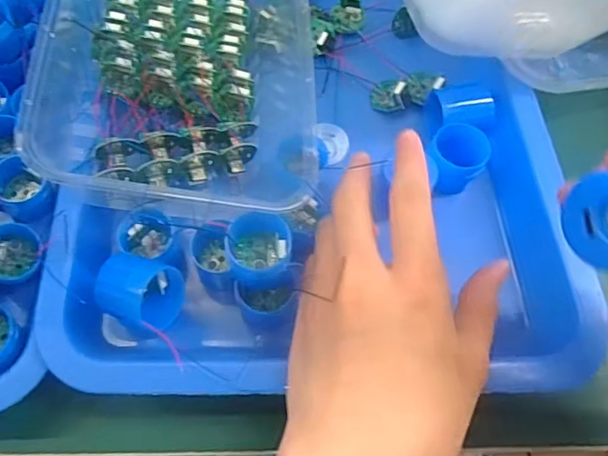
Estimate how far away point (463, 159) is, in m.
0.293
